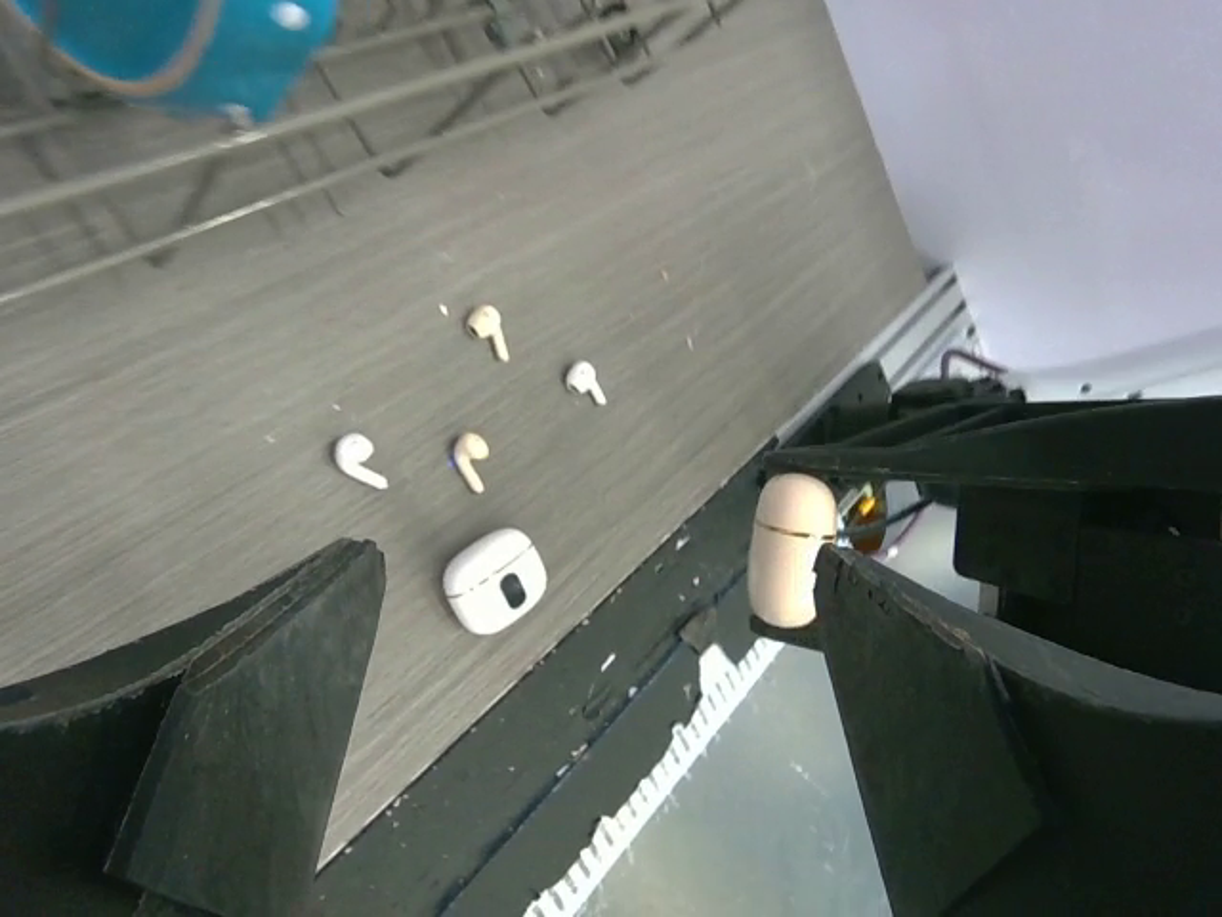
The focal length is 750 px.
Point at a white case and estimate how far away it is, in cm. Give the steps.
Position in the image: (493, 577)
Opposite edges: (451, 611), (538, 553)
Size in the image = √((538 − 451)² + (611 − 553)²) = 105 px
Physical size ≈ 5.3 cm
Depth = focal length × physical size / size in the image = 750 × 5.3 / 105 = 37.9 cm
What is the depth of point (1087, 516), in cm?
21.6
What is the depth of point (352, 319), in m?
0.361
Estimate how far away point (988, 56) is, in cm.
64.7
